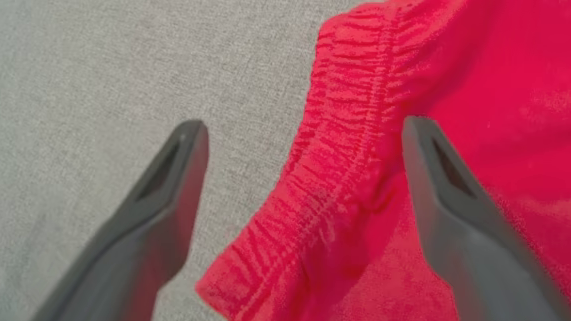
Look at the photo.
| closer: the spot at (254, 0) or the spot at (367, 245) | the spot at (367, 245) |
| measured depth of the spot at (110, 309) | 7 cm |
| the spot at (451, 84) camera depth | 14 cm |
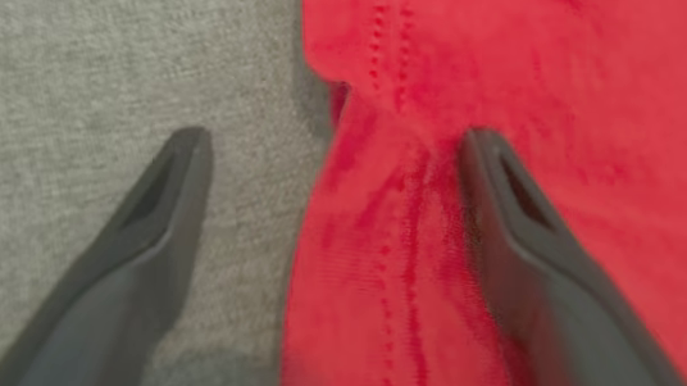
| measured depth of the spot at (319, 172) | 10 cm |
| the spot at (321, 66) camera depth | 10 cm |
